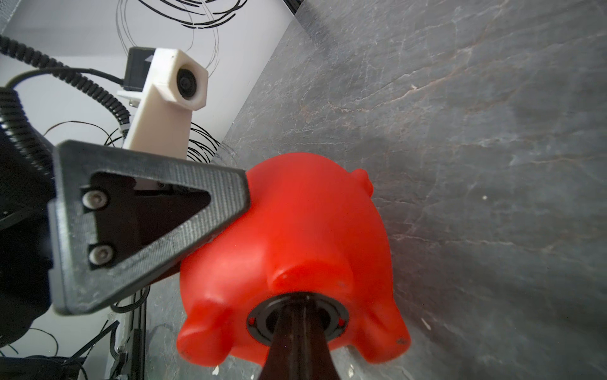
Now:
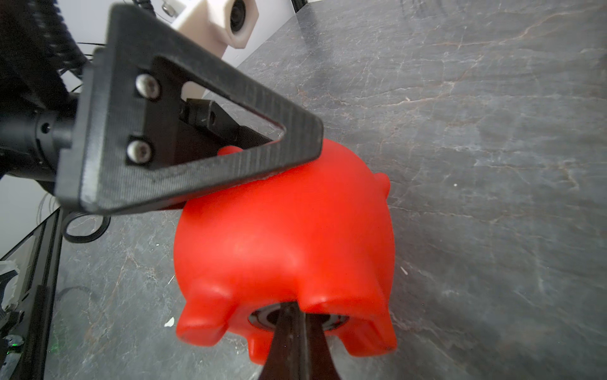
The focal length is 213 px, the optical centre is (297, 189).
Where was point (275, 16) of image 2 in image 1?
[275, 27]
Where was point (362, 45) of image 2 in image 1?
[358, 32]
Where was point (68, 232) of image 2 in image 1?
hidden
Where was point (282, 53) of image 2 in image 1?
[284, 68]
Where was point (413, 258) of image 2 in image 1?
[436, 307]
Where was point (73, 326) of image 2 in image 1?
[156, 367]
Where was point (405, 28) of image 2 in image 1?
out of view
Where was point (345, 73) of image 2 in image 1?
[343, 73]
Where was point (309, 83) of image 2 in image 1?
[309, 95]
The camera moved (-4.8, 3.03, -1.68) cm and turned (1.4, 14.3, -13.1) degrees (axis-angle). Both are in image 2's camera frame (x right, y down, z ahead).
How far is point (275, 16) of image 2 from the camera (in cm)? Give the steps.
In image 1: (275, 27)
Lens distortion: small, but non-square pixels can throw off triangulation
Depth by eye ≈ 56.2 cm
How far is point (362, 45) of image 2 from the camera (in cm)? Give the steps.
In image 1: (358, 32)
Lens distortion: small, but non-square pixels can throw off triangulation
Depth by eye ≈ 31.9 cm
